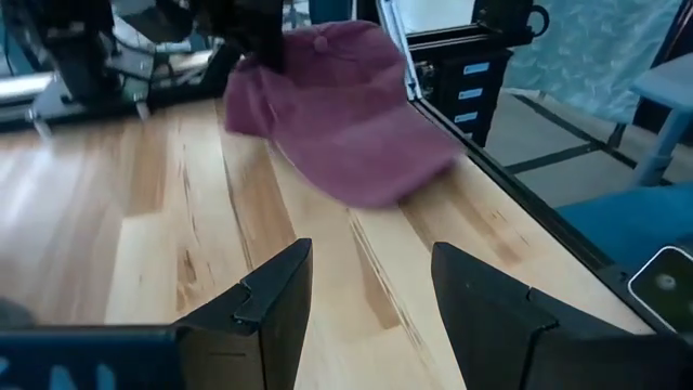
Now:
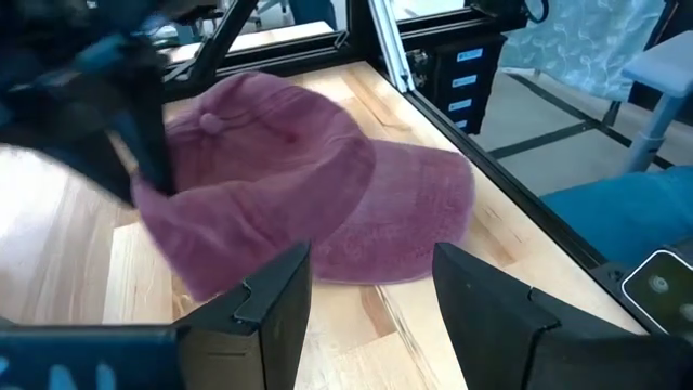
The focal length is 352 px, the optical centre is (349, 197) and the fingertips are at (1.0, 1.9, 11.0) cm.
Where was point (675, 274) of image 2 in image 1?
[682, 272]
